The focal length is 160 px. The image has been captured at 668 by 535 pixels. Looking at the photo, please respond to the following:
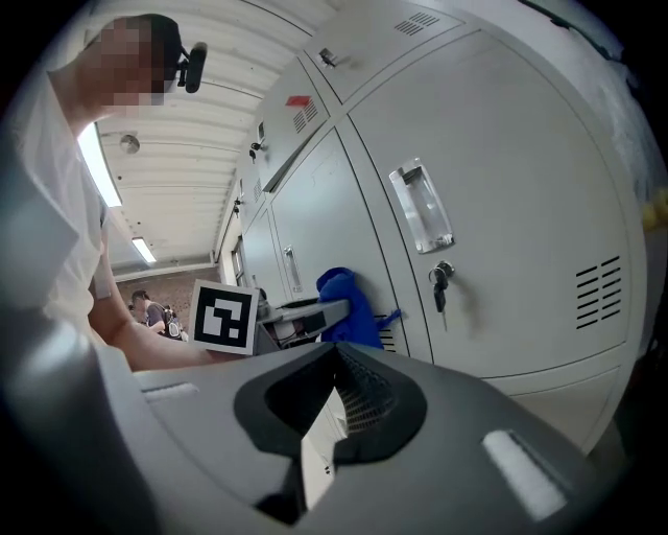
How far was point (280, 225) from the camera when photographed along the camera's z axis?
0.373 meters

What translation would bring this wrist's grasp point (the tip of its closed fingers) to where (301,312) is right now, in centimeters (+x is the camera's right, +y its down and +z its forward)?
(-3.4, 0.1, 6.8)

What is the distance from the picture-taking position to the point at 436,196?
0.145 metres

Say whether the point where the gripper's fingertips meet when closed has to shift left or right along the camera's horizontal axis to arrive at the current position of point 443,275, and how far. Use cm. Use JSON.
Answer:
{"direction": "right", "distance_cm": 10.3}

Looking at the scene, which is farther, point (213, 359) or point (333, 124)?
point (333, 124)

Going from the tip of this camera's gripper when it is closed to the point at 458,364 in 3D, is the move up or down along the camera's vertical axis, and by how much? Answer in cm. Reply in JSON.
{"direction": "down", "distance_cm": 6.4}

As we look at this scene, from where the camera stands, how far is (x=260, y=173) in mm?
385

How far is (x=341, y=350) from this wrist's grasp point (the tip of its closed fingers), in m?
0.017

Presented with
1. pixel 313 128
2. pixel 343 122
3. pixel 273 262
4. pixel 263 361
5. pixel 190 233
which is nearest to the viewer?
pixel 263 361

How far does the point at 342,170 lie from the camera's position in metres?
0.223

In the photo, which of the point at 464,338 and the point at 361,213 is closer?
the point at 464,338

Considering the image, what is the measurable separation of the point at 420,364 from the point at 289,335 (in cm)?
13.6

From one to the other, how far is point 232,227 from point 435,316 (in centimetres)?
349.6

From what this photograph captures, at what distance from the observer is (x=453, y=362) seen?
5.77 inches

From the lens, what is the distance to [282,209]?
1.178ft

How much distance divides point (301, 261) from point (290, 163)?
0.744 ft

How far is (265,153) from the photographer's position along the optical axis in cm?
36.5

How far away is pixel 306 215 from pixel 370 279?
0.579 feet

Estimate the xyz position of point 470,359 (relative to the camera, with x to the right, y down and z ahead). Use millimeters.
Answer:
(154, 108, 133)

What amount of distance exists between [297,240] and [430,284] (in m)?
0.259

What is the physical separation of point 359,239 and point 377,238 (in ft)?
0.093

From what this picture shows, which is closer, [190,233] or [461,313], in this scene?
[461,313]

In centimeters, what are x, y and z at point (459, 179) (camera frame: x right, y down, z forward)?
(12.6, -8.9, 12.5)

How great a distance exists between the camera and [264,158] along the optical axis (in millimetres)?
369

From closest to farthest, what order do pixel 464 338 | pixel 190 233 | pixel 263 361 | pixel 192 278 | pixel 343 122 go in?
1. pixel 263 361
2. pixel 464 338
3. pixel 343 122
4. pixel 190 233
5. pixel 192 278

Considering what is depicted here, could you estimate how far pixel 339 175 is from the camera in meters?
0.228

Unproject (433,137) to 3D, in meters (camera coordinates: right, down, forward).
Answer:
(0.109, -0.145, 0.131)
